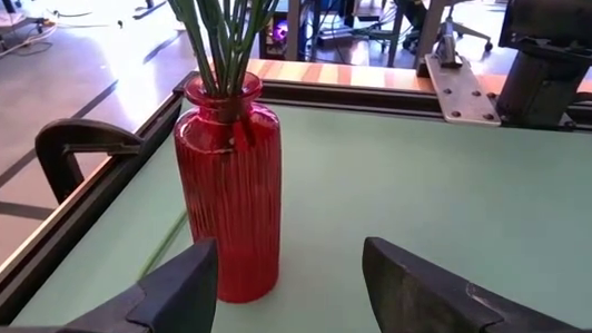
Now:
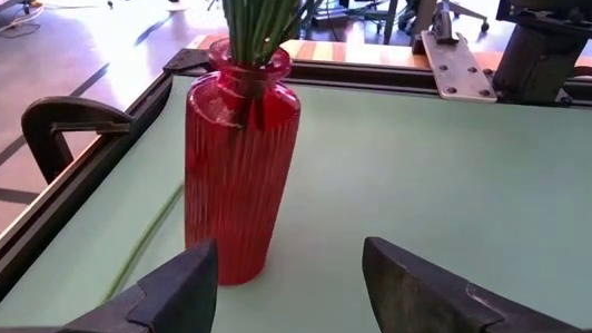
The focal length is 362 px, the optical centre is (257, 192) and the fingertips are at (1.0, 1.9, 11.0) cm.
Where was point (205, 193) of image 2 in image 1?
[205, 214]
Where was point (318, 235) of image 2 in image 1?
[324, 251]
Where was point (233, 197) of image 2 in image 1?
[232, 216]
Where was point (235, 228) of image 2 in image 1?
[244, 248]
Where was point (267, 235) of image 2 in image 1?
[275, 253]
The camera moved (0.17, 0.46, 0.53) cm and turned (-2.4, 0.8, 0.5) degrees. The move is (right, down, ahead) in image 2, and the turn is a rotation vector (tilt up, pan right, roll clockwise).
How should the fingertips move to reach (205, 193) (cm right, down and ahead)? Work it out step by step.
Same point in image 1: (205, 214)
Lens distortion: small
With the camera's turn undone = (205, 214) rotated by (2.4, -0.8, -0.5) degrees = (200, 199)
Shift in y = 199 - 193 = 6 px, too small to triangulate
Depth ≈ 17.5 cm
Right of the camera = (x - centre x) × depth / focal length = (205 - 257) × 17.5 / 362 = -2.5 cm
Down from the camera = (y - centre y) × depth / focal length = (193 - 192) × 17.5 / 362 = 0.0 cm
From the fingertips = (right, down, depth) - fingertips = (-2.5, 0.0, 17.5) - (1.0, 1.9, 11.0) = (-3.5, -1.9, 6.5) cm
Would closing now pinch that exact spot? no
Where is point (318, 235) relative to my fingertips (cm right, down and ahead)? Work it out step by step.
Same point in image 1: (324, 251)
Lens distortion: small
With the camera's turn undone = (324, 251) rotated by (2.4, -0.8, -0.5) degrees = (319, 235)
Shift in x = 319 - 318 = 1 px, too small to triangulate
Depth ≈ 24.3 cm
Right of the camera = (x - centre x) × depth / focal length = (318 - 257) × 24.3 / 362 = 4.1 cm
Down from the camera = (y - centre y) × depth / focal length = (235 - 192) × 24.3 / 362 = 2.9 cm
From the fingertips = (right, down, depth) - fingertips = (4.1, 2.9, 24.3) - (1.0, 1.9, 11.0) = (3.1, 1.0, 13.3) cm
Would closing now pinch that exact spot? no
